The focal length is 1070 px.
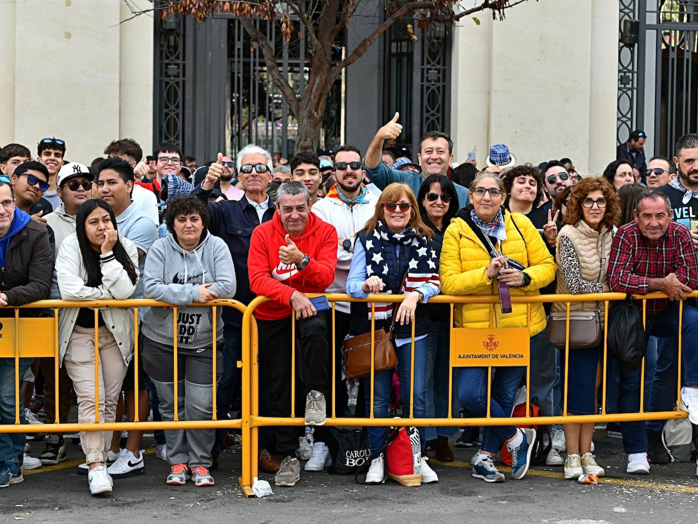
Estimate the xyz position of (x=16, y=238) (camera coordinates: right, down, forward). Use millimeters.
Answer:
(-2139, -153, 6841)

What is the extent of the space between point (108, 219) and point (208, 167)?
275 centimetres

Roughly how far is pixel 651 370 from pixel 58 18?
922 centimetres

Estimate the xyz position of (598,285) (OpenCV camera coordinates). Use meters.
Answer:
(1.70, 0.16, 7.27)

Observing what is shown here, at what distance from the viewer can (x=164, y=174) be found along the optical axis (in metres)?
10.7

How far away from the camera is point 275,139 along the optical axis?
604 inches

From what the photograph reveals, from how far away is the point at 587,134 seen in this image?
48.4 feet

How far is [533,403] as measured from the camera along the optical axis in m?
7.54

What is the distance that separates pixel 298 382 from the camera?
24.1ft

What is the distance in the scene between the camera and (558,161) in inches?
404

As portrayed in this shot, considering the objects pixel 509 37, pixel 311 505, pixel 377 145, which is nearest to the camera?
pixel 311 505

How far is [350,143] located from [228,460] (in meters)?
8.94

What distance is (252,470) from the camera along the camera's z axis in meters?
6.89

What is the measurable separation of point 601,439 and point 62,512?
14.4ft

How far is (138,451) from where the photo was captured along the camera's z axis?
735 centimetres

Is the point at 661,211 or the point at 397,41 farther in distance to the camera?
the point at 397,41

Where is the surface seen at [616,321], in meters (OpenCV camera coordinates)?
(1.80, 0.40, 7.18)

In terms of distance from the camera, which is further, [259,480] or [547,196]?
[547,196]

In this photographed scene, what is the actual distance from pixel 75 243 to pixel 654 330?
398cm

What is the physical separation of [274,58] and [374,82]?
4.46 metres

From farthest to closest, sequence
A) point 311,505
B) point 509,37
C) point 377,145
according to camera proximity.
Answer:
point 509,37
point 377,145
point 311,505

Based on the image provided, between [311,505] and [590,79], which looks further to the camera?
[590,79]

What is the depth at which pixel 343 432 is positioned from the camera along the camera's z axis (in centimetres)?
734
